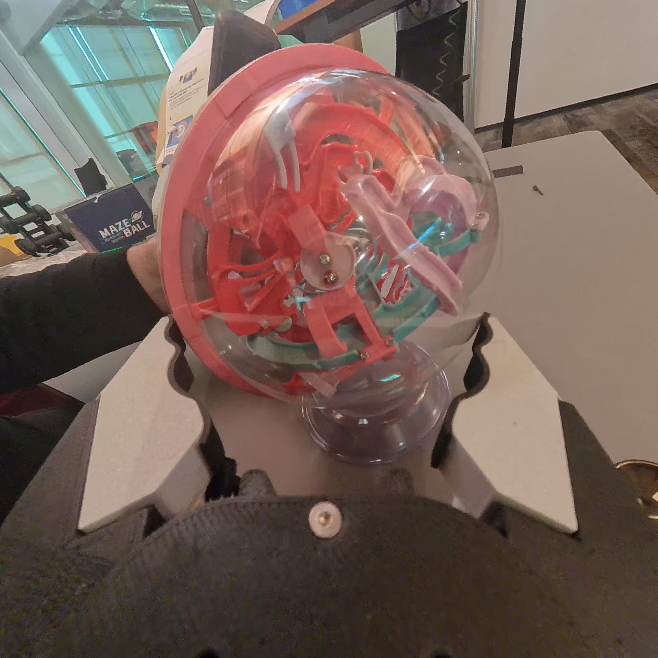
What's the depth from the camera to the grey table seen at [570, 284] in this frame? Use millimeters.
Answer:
239 millimeters from the camera.
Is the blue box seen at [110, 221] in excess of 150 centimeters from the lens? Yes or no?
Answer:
no
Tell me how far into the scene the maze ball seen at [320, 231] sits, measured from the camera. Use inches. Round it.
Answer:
Somewhere near 4 inches.
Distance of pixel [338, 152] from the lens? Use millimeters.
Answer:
It's 98 millimeters away.
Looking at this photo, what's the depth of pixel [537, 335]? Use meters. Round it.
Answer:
About 0.21 meters.
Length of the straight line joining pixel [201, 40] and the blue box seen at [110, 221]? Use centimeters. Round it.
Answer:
Somewhere around 48 centimeters.
